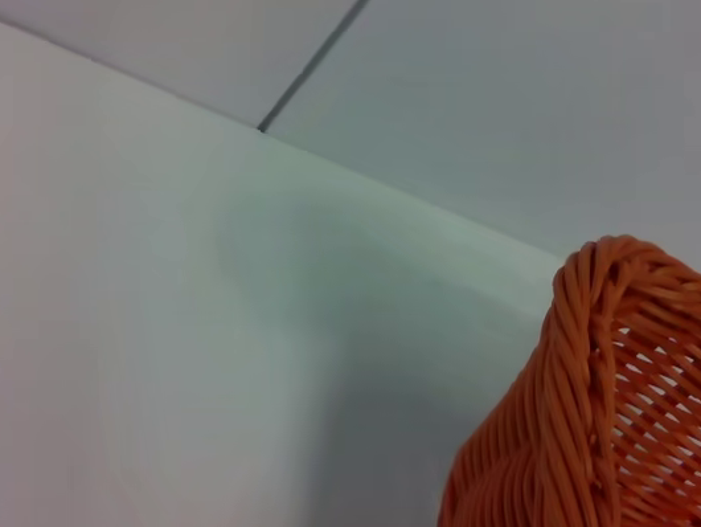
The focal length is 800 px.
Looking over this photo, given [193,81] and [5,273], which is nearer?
[5,273]

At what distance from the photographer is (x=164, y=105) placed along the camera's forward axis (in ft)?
1.114

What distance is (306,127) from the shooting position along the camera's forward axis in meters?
0.370

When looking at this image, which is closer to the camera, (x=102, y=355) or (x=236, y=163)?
(x=102, y=355)

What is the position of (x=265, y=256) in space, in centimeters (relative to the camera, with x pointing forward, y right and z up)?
(32.7, -3.5, 0.3)

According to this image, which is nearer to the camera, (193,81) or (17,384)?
(17,384)

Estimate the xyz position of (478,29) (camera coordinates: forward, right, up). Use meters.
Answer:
(0.338, 0.053, 0.097)

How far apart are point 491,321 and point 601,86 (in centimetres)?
12.1

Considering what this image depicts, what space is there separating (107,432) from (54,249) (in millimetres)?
66

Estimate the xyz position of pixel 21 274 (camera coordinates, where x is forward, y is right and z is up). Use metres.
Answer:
(0.255, -0.104, -0.004)

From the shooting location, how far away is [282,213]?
1.141 feet

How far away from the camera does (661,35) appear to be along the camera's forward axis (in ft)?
1.155

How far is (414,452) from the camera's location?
318 mm

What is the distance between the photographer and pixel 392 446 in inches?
12.27

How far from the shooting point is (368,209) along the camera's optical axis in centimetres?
38.9

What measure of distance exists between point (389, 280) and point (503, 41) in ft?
0.375

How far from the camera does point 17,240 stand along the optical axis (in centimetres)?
26.1

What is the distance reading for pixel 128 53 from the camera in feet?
1.071

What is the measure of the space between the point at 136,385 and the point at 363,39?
16.9cm

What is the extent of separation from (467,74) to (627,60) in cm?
7.1

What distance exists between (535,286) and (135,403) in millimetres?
257
